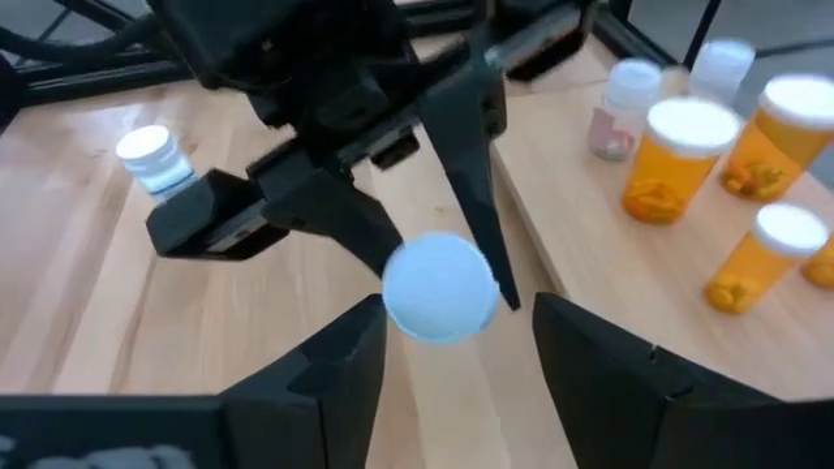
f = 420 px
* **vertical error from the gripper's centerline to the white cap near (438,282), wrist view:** Up by 1.1 centimetres
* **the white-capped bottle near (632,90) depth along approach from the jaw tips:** 19.2 centimetres
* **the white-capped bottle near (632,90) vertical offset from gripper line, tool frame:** Up by 4.9 centimetres
